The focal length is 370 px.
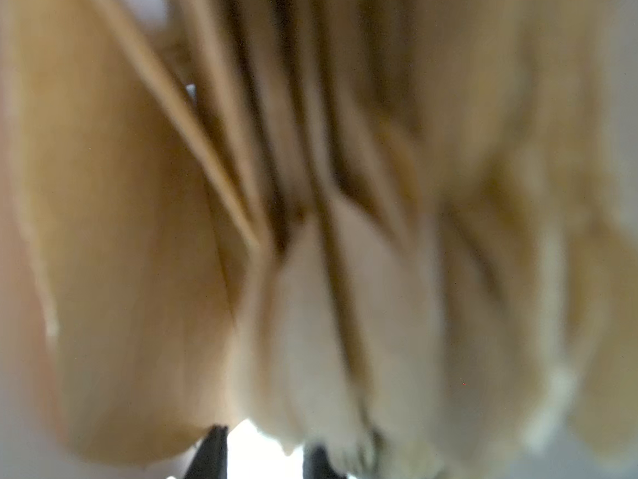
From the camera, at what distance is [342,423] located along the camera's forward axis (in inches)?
4.04

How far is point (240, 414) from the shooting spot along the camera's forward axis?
0.12 metres

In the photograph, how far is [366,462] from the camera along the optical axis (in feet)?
0.36

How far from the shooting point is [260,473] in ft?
0.45
